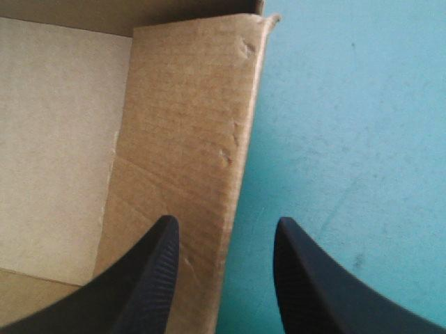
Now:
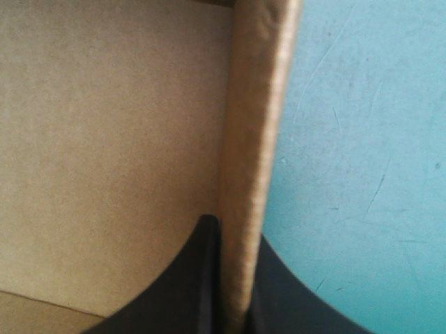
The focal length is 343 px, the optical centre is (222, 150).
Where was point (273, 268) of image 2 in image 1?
on the gripper
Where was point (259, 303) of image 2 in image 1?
on the gripper
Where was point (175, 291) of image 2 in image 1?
on the gripper
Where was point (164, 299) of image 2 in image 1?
on the gripper
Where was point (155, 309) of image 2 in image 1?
on the gripper
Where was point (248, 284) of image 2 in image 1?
on the gripper
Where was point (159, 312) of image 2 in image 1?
on the gripper
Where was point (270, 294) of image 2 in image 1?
on the gripper
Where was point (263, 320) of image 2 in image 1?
on the gripper
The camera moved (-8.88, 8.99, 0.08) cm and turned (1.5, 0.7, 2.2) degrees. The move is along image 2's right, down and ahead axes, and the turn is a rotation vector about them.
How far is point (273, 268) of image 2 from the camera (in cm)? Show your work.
Same point in image 1: it moves with the camera, so can't triangulate
Depth ≈ 8.6 cm
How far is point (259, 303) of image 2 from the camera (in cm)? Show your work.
Same point in image 1: it moves with the camera, so can't triangulate
Depth ≈ 7.0 cm
